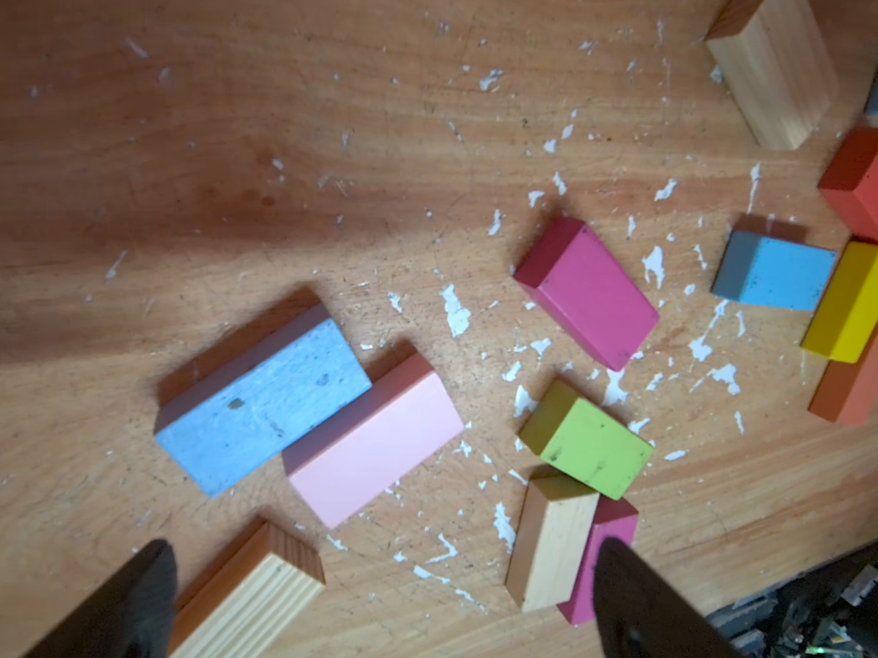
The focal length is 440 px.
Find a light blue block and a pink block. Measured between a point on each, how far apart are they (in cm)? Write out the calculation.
Light blue block: pixel (259, 403), depth ≈ 13.3 cm
Pink block: pixel (392, 429), depth ≈ 15.2 cm
Difference in the image plane ≈ 4.2 cm
Depth difference = 15.2 - 13.3 = 1.9 cm
Straight-line distance = √(difference in the image plane² + depth difference²) = √(4.2² + 1.9²) = 4.6 cm
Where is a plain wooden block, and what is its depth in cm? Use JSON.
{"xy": [766, 43], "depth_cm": 16.0}
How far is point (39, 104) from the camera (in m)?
0.105
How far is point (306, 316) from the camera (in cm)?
14.1
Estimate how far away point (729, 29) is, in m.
0.159
